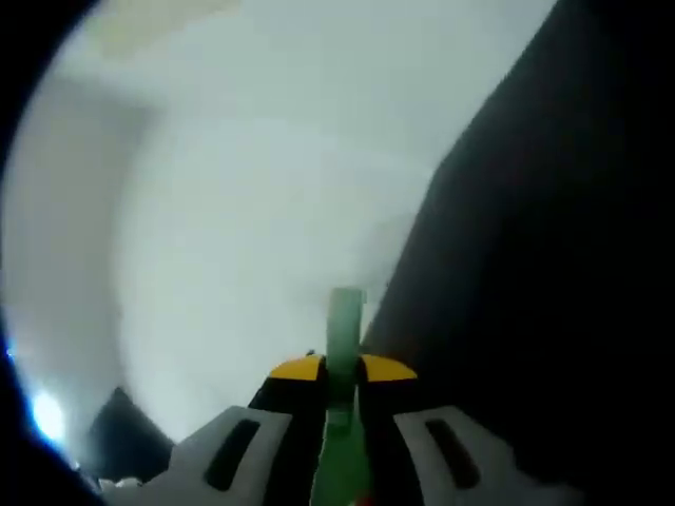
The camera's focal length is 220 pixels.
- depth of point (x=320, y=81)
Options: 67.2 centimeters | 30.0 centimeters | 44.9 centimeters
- 44.9 centimeters
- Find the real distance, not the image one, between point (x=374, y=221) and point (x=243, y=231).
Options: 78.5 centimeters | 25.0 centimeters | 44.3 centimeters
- 44.3 centimeters
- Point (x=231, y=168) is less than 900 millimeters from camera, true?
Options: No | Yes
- Yes
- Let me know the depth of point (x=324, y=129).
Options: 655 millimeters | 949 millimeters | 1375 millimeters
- 655 millimeters
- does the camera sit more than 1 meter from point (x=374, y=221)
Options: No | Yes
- No
